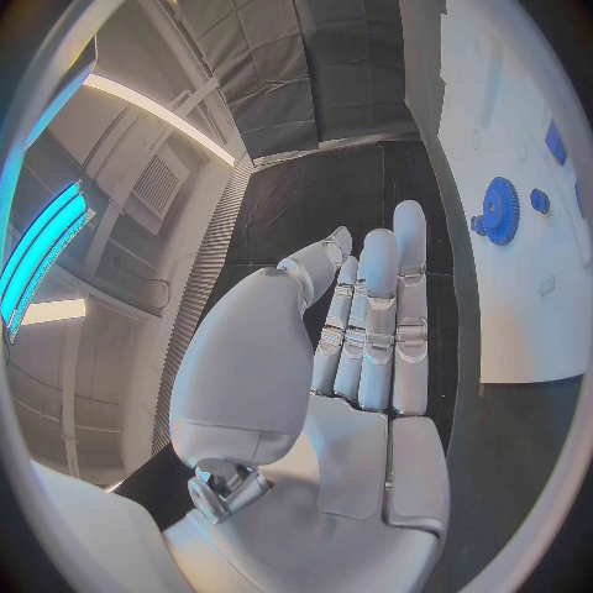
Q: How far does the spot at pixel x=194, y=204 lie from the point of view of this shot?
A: roughly 1573mm
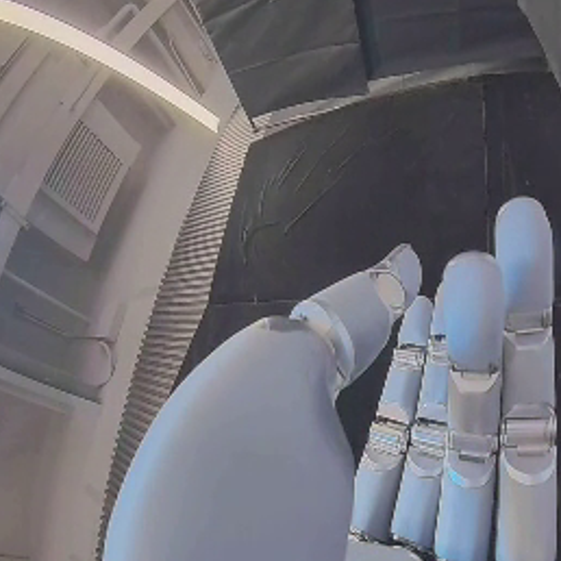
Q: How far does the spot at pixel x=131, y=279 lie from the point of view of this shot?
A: roughly 1623mm
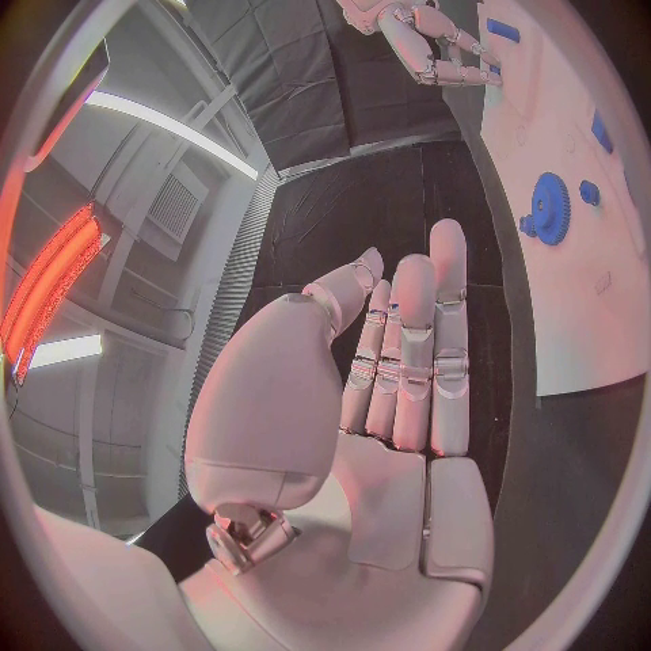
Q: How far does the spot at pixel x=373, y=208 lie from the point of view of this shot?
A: roughly 831mm
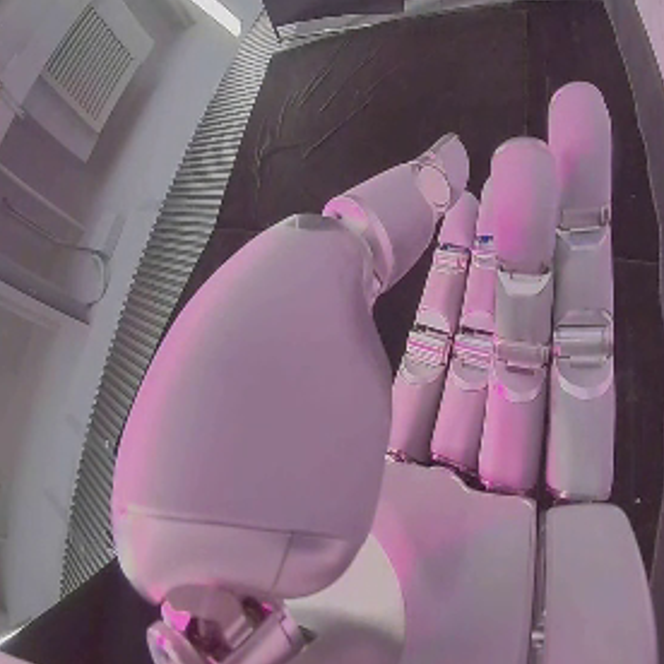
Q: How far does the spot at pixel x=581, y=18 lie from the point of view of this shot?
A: roughly 623mm
